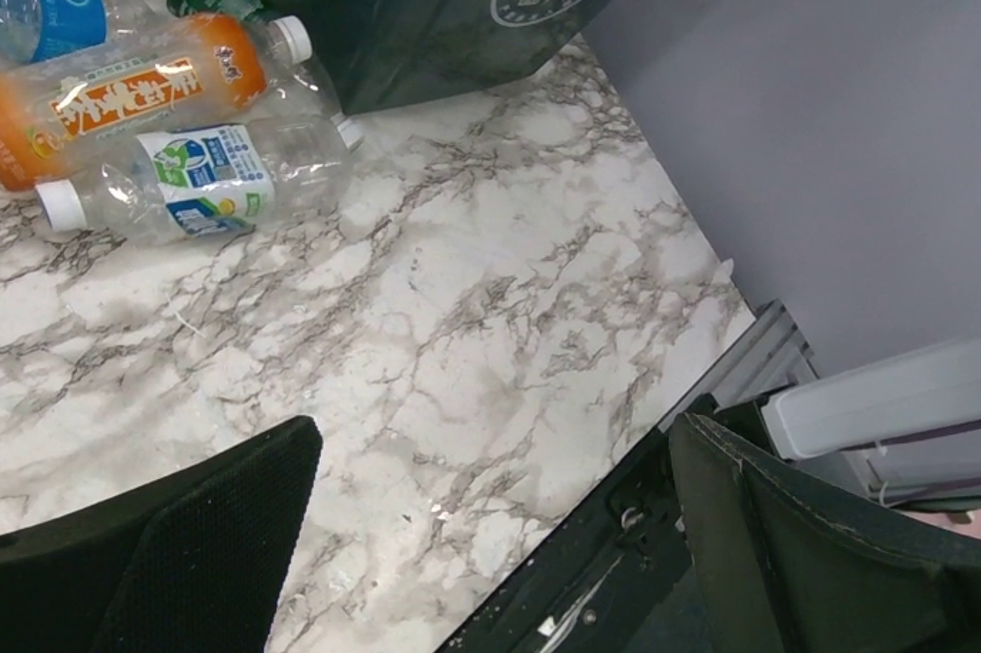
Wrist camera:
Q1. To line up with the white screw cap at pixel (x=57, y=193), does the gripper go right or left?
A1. left

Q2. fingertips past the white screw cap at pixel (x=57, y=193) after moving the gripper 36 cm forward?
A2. yes

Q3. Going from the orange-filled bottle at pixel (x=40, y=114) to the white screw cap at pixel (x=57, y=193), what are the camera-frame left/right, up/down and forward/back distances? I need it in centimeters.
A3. 0.1 cm to the right; 4.3 cm down; 1.2 cm forward

